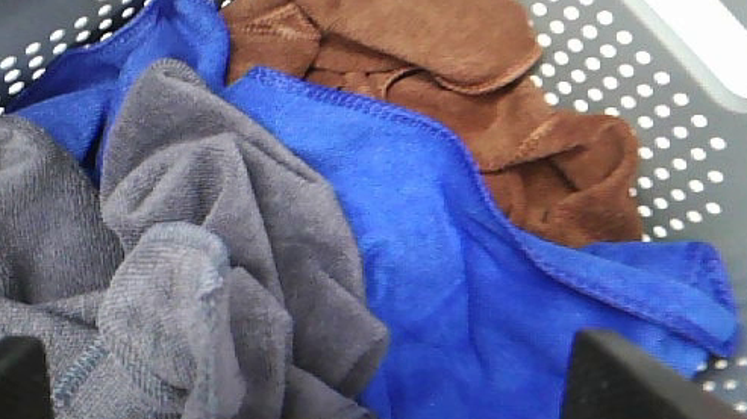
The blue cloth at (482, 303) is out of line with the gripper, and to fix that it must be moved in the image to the left.
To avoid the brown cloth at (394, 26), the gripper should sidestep left.
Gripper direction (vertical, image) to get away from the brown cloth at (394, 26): down.
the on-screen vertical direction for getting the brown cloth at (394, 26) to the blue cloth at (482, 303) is down
